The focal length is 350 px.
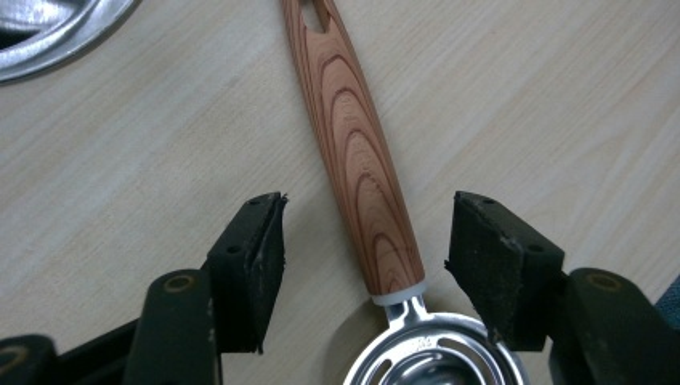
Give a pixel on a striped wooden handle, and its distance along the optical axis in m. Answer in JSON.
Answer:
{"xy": [353, 153], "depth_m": 0.126}

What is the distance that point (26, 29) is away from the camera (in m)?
0.118

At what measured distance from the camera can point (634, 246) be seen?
15.5 centimetres

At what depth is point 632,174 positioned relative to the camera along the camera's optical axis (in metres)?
0.153

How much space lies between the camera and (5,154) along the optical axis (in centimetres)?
12.2

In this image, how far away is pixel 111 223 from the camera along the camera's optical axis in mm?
127

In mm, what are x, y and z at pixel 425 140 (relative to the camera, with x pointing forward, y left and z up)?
(141, -35, 21)

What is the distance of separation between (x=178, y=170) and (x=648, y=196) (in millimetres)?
200

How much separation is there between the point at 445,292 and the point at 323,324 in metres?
0.052

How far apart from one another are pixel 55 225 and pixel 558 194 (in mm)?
199

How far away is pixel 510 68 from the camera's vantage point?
14.4cm

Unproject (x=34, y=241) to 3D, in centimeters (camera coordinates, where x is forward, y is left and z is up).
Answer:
(12.4, 11.0, -1.7)

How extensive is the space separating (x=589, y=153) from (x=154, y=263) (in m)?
0.185

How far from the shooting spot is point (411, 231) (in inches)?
5.14

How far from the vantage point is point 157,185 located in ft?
0.421
